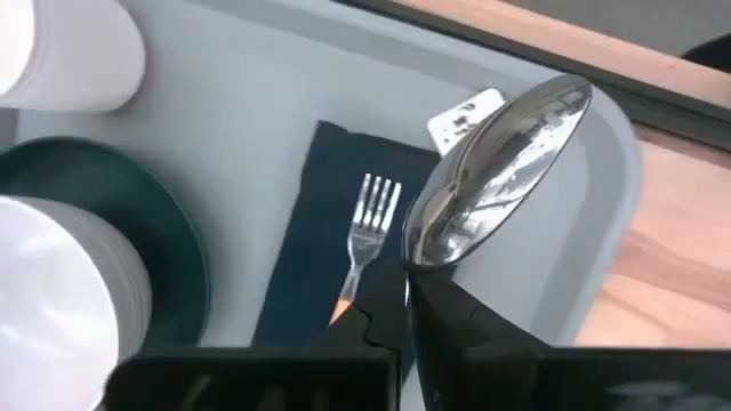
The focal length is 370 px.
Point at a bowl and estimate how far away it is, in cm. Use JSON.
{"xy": [57, 303], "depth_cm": 28.7}
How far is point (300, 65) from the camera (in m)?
0.25
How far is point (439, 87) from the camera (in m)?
0.24
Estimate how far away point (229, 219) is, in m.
0.27
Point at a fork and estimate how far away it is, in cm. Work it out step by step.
Position in the image: (368, 223)
Edges: (348, 238), (381, 248)
Size in the image = sqrt((381 - 348)^2 + (248 - 238)^2) = 34 px
Real size: about 2.4 cm
Depth = focal length * real size / size in the image = 370 * 2.4 / 34 = 26.1 cm
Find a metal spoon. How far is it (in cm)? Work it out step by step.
Position in the image: (503, 171)
Edges: (409, 260), (575, 76)
Size in the image = sqrt((575 - 409)^2 + (260 - 76)^2) = 248 px
Real size: about 6.9 cm
Depth = focal length * real size / size in the image = 370 * 6.9 / 248 = 10.3 cm
